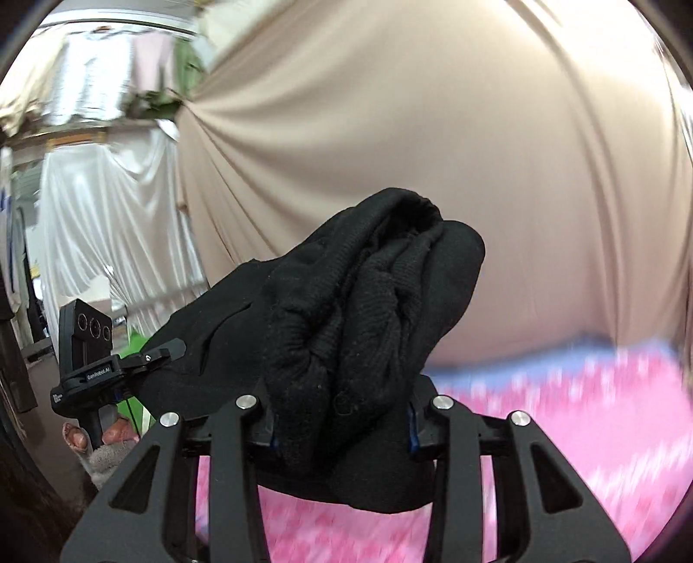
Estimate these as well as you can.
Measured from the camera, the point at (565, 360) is 18.3 in away.
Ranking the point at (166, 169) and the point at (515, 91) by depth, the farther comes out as the point at (166, 169).
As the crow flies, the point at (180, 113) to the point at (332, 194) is 33.7 in.
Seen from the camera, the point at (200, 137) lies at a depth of 30.4 in.
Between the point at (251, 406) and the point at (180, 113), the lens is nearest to the point at (251, 406).
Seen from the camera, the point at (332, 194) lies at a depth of 22.8 in.
